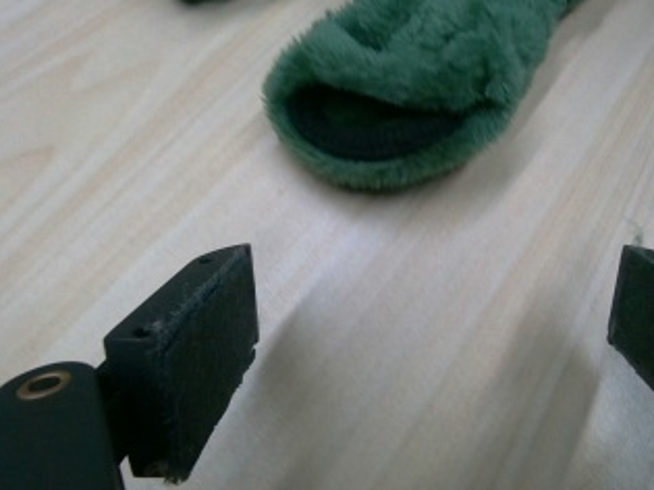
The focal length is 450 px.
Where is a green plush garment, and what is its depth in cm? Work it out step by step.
Location: (395, 88)
Edges: (264, 91), (524, 91)
Size in the image = 524 − 264 = 260 px
Real size ≈ 6.8 cm
Depth = focal length × real size ÷ size in the image = 450 × 6.8 ÷ 260 = 11.8 cm
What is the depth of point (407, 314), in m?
0.113
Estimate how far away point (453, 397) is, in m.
0.105
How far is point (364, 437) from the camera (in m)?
0.101
